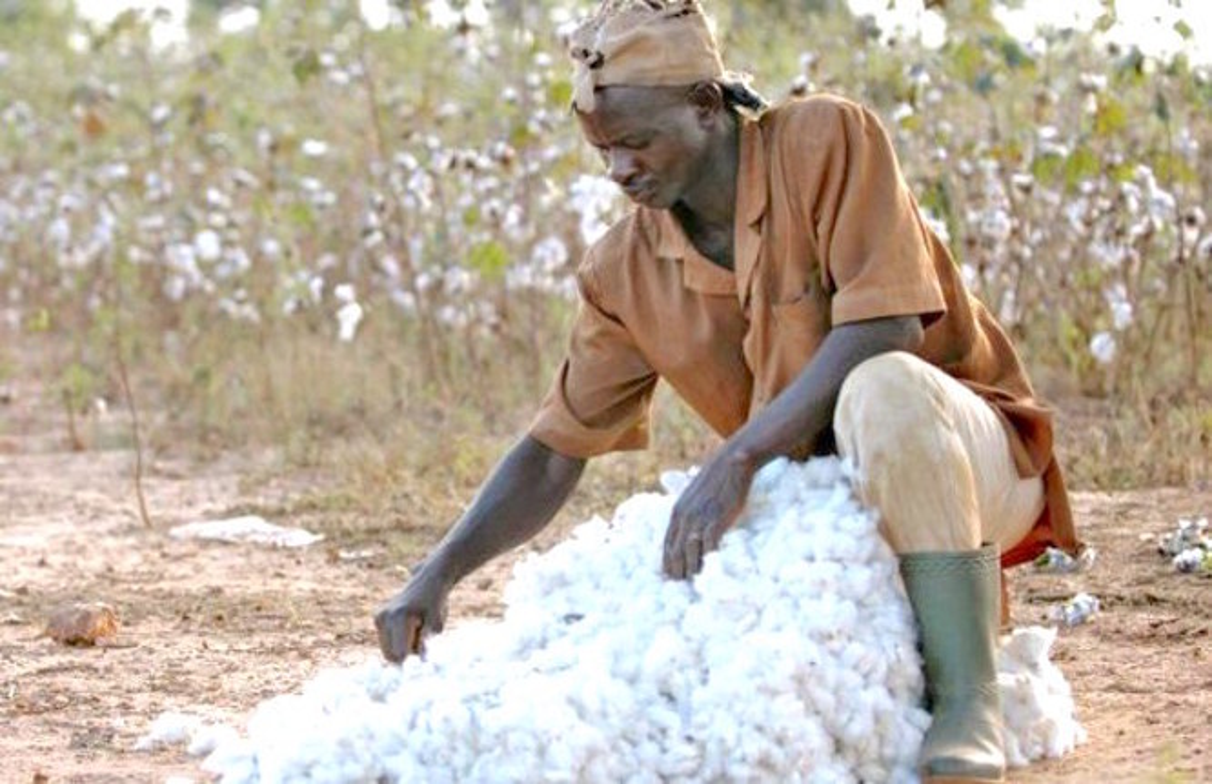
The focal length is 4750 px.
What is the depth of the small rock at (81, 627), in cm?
929.2
